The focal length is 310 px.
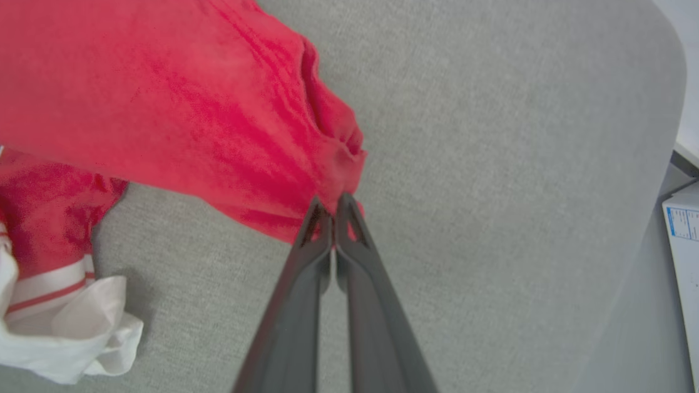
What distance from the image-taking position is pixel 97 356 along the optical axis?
6.09 inches

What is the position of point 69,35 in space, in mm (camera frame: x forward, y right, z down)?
(147, -151, -87)

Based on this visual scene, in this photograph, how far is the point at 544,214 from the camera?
22.7cm

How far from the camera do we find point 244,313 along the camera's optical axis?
188 mm

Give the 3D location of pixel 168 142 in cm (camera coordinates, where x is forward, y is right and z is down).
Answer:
(15.2, -9.4, -2.8)

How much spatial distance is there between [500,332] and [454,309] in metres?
0.04

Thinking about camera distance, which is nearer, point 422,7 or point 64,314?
point 64,314

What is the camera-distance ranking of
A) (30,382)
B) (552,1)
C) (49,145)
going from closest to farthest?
(49,145), (30,382), (552,1)

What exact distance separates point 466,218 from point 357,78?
117mm

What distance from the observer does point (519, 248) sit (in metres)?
0.23

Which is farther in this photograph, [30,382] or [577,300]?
[577,300]

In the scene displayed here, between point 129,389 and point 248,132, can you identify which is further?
point 129,389

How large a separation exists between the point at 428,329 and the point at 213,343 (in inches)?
5.55

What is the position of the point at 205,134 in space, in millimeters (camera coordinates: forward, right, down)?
(152, -74, -32)

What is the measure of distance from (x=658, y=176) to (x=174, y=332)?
382 mm

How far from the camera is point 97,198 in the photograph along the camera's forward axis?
0.16 m

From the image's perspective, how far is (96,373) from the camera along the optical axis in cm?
16.4

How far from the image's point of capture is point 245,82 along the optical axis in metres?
0.15

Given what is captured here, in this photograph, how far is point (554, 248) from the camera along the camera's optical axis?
0.763 feet

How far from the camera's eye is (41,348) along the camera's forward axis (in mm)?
136

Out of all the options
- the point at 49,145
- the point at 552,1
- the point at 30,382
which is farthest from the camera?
the point at 552,1

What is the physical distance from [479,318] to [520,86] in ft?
0.54

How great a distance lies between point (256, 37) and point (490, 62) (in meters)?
0.15
